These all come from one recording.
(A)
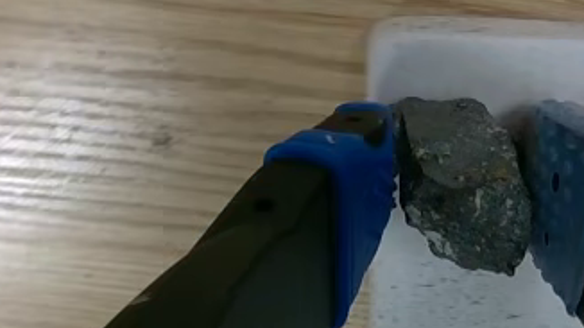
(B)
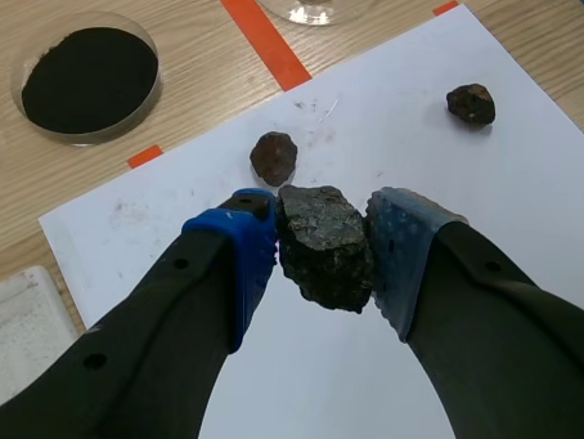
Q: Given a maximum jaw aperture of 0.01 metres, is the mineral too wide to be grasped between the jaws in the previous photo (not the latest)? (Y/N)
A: Y.
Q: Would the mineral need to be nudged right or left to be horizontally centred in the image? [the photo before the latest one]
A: left
